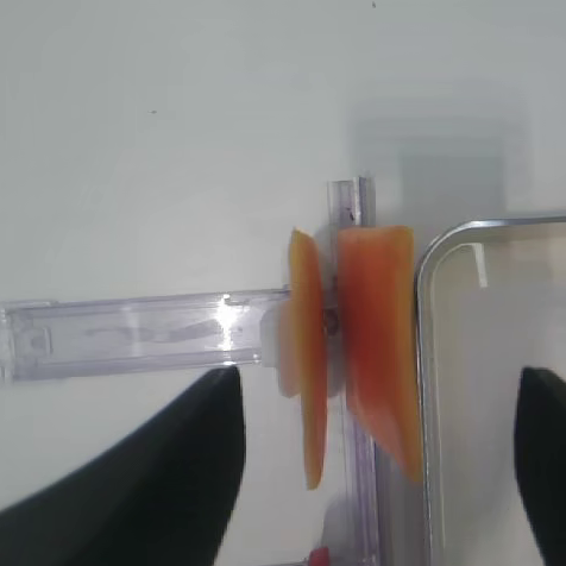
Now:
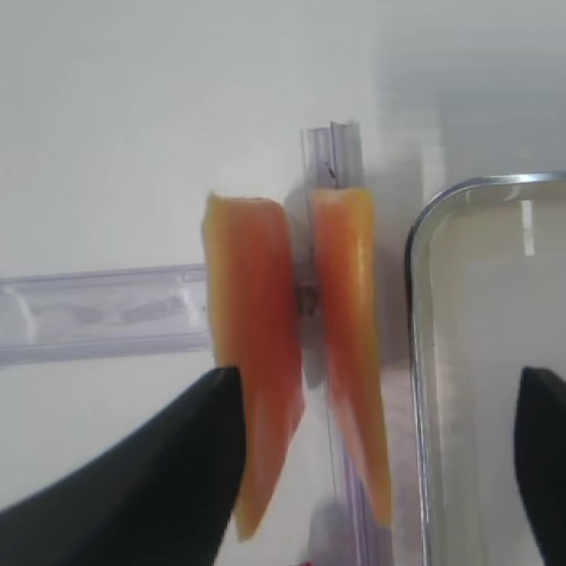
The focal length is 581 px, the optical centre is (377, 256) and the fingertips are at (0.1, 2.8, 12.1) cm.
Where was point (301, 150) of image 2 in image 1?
[327, 198]
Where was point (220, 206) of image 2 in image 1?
[305, 237]
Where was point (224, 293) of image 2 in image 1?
[302, 310]
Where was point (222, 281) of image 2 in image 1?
[302, 299]
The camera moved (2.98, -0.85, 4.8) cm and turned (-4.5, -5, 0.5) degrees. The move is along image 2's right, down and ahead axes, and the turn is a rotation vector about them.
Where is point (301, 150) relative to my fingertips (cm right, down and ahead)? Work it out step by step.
Same point in image 1: (327, 198)
Lens distortion: small
With the camera's turn undone = (327, 198) rotated by (4.5, 5, -0.5) degrees = (377, 152)
Shift in x = 377 - 301 = 76 px
Pixels from centre = 377 - 377 = 0 px
Depth = (focal length * move right - pixels from centre * move ahead) / shift = (581 * 2.98 - 0 * 4.8) / 76 = (1731.38 - 0) / 76 = 1731.38 / 76 = 22.8 cm
Right of the camera = (x - centre x) * depth / focal length = (301 - 377) * 22.8 / 581 = -3.0 cm
Down from the camera = (y - centre y) * depth / focal length = (150 - 256) * 22.8 / 581 = -4.2 cm
From the fingertips = (right, down, depth) - fingertips = (-3.0, -4.2, 22.8) - (0.1, 2.8, 12.1) = (-3.1, -7.0, 10.7) cm
Between the fingers? no
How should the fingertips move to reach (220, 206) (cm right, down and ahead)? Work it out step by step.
Same point in image 1: (305, 237)
Lens distortion: small
With the camera's turn undone = (305, 237) rotated by (4.5, 5, -0.5) degrees = (355, 192)
Shift in x = 355 - 220 = 135 px
Pixels from centre = 355 - 377 = -22 px
Depth = (focal length * move right - pixels from centre * move ahead) / shift = (581 * 2.98 - (-22) * 4.8) / 135 = (1731.38 - (-105.6)) / 135 = 1836.98 / 135 = 13.6 cm
Right of the camera = (x - centre x) * depth / focal length = (220 - 377) * 13.6 / 581 = -3.7 cm
Down from the camera = (y - centre y) * depth / focal length = (206 - 256) * 13.6 / 581 = -1.2 cm
From the fingertips = (right, down, depth) - fingertips = (-3.7, -1.2, 13.6) - (0.1, 2.8, 12.1) = (-3.8, -4.0, 1.5) cm
Between the fingers? no
